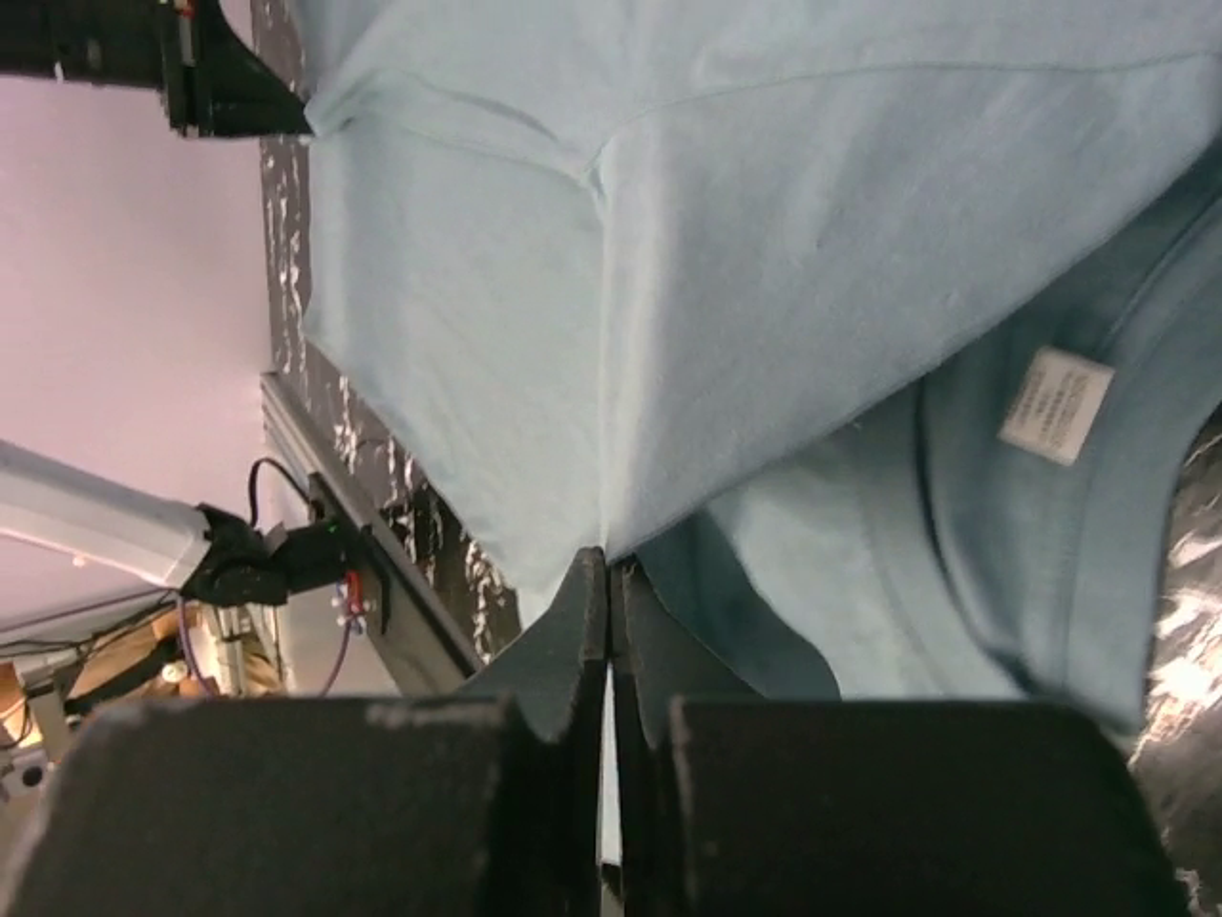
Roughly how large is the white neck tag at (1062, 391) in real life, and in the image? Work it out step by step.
Actual span ≈ 2.7 cm
Opposite edges: (1035, 453), (1078, 357)
Span in pixels = √((1078 - 1035)² + (453 - 357)²) = 105 px
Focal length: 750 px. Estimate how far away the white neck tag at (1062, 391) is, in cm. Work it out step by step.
Distance = focal length · actual span / span in pixels = 750 · 2.7 / 105 = 19.3 cm
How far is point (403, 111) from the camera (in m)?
0.468
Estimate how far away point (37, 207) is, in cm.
70.1
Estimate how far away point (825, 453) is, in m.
0.260
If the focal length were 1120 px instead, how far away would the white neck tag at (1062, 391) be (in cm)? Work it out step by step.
Distance = focal length · actual span / span in pixels = 1120 · 2.7 / 105 = 28.8 cm
